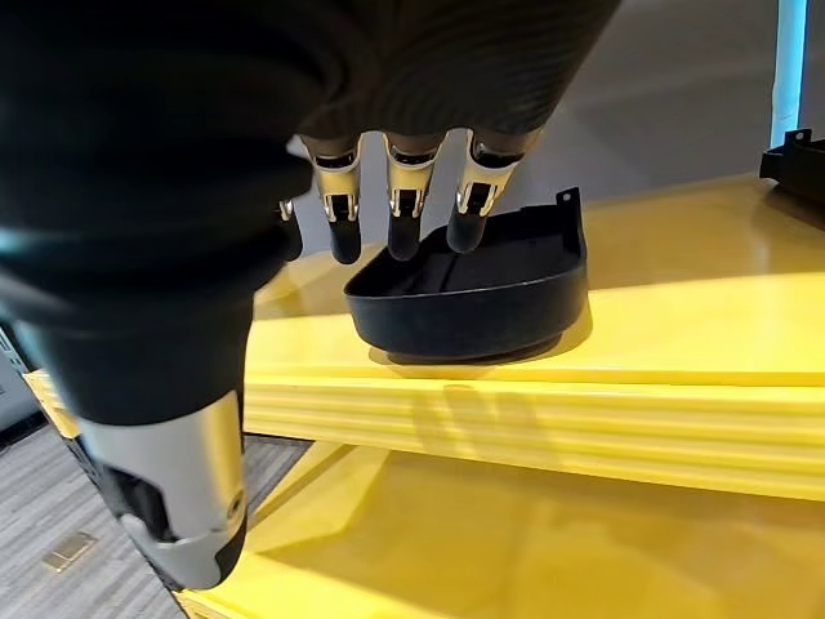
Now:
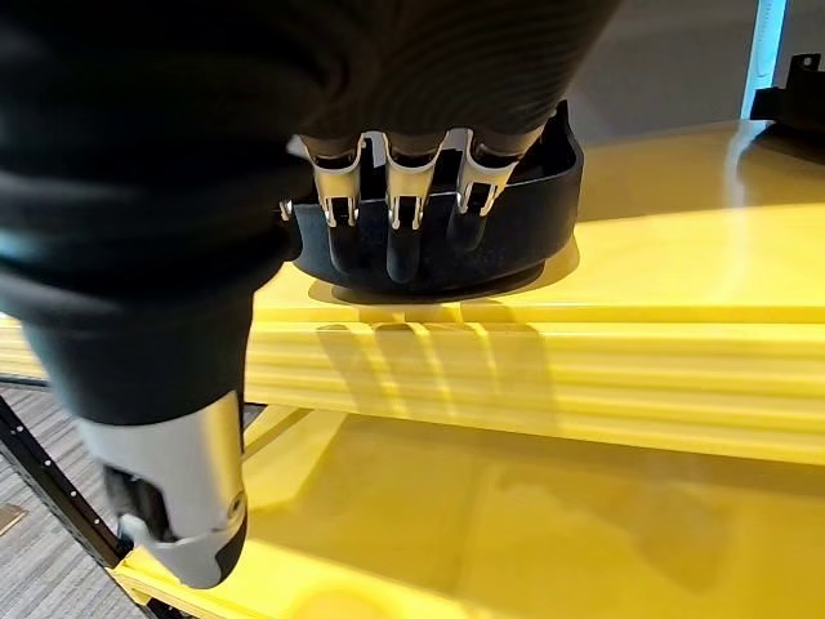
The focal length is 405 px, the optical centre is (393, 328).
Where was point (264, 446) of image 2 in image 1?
[314, 480]
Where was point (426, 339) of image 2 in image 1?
[452, 391]
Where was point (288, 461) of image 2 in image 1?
[335, 494]
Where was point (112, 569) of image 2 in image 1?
[179, 593]
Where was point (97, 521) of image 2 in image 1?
hidden
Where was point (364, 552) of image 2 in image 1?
[407, 584]
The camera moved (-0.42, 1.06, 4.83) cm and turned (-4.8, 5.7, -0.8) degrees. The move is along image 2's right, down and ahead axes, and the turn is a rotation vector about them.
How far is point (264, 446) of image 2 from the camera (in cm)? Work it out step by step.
Same point in image 1: (314, 480)
Lens distortion: small
Without the rotation = (314, 480) rotated by (4.8, -5.7, 0.8) degrees = (272, 444)
Disparity in x = 272 - 264 = 8 px, too small to triangulate
Estimated depth ≈ 61.8 cm
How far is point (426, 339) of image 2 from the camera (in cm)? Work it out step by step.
Same point in image 1: (452, 391)
Lens distortion: small
Without the rotation = (452, 391) rotated by (4.8, -5.7, 0.8) degrees = (410, 357)
Disparity in y = 357 - 339 = 18 px
Pixels from centre = 357 - 328 = 29 px
Depth = (focal length × move down - pixels from centre × move ahead) / disparity = (405 × 1.06 - 29 × 4.83) / 18 = (429.3 - 140.07) / 18 = 289.23 / 18 = 16.1 cm
